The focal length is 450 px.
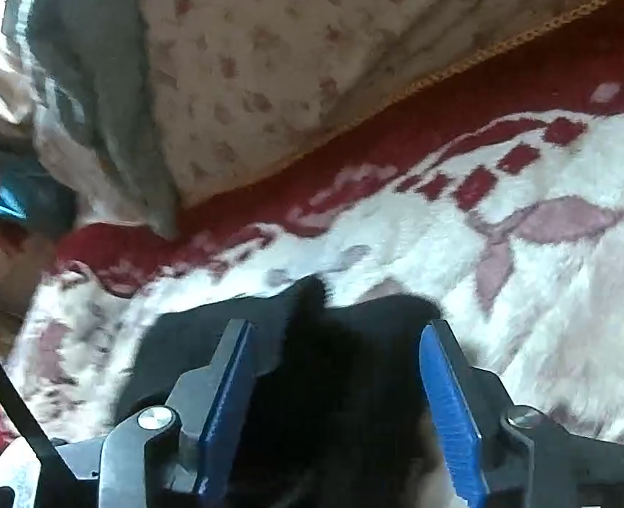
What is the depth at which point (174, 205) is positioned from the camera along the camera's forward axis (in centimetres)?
63.3

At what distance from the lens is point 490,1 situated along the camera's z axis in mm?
264

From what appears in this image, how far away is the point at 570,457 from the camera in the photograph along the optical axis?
63 millimetres

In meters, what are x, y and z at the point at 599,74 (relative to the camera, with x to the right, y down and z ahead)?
(0.164, -0.100, 0.201)

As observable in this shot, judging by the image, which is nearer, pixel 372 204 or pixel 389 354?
pixel 389 354

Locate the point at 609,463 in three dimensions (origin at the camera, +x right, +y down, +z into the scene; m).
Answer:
(0.055, 0.041, 0.063)

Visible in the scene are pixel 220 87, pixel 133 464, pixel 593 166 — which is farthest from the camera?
pixel 220 87

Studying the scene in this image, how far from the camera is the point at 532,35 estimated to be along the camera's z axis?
0.267 m

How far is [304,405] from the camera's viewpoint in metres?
0.142

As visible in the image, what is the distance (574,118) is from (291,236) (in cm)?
23.7

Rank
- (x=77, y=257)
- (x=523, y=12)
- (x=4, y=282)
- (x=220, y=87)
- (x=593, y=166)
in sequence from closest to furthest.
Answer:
(x=593, y=166) < (x=523, y=12) < (x=220, y=87) < (x=77, y=257) < (x=4, y=282)

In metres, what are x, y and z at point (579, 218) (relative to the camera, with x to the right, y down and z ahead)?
(0.113, -0.013, 0.164)

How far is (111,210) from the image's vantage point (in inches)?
31.86

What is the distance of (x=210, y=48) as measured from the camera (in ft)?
1.496

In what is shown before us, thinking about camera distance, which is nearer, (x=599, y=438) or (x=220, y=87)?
(x=599, y=438)

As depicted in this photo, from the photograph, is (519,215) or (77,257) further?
(77,257)

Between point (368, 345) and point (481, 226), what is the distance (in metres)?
0.099

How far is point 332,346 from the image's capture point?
149 mm

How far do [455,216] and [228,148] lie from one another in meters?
0.357

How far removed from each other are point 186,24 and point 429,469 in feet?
1.658

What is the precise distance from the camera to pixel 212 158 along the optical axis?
1.797ft

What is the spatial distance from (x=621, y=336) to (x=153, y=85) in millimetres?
595

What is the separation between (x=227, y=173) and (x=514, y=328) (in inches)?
17.72
